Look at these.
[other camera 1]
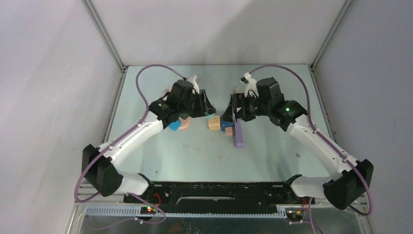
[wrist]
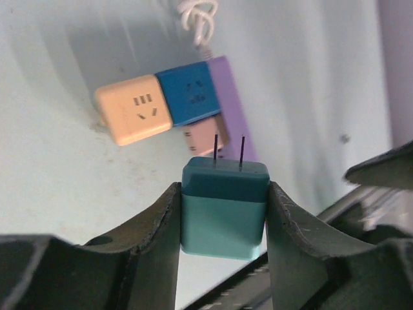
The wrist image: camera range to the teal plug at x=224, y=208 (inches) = 5.1
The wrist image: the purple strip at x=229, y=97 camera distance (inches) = 13.1
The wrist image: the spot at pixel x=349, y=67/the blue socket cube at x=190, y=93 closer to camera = blue socket cube at x=190, y=93
